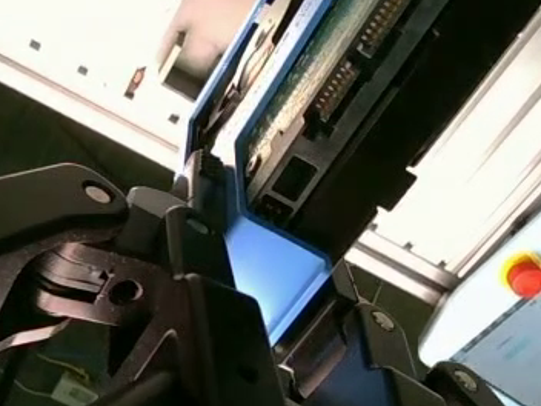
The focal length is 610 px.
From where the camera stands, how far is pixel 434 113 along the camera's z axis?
0.12m

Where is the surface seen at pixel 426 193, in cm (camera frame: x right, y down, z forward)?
(13.2, -0.7, 53.7)

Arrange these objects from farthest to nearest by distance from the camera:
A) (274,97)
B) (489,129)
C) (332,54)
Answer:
(489,129), (274,97), (332,54)

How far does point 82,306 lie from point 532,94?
476 millimetres

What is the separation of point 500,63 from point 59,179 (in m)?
0.45

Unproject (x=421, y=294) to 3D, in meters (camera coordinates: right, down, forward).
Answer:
(0.142, 0.087, 0.584)

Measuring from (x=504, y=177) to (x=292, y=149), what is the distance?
450 mm

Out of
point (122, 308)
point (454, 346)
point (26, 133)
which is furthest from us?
point (26, 133)

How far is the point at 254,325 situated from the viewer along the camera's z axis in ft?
0.30

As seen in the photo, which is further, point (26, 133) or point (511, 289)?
point (26, 133)

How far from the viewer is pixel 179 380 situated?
0.271ft

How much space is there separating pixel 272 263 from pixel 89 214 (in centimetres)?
4.5

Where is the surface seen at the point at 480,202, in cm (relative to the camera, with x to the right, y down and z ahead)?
(17.9, 0.1, 54.5)

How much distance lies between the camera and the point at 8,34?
0.45 meters

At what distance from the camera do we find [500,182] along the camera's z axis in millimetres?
538

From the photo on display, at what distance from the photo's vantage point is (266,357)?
0.287 feet

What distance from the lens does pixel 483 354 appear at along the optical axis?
1.899 ft

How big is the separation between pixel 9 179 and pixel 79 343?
5.087 feet

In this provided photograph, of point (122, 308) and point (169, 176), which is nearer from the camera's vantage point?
point (122, 308)

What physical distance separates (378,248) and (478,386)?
439 millimetres

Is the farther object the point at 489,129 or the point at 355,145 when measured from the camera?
the point at 489,129

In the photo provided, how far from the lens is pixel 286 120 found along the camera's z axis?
141 millimetres

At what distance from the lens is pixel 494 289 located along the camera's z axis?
0.54 m
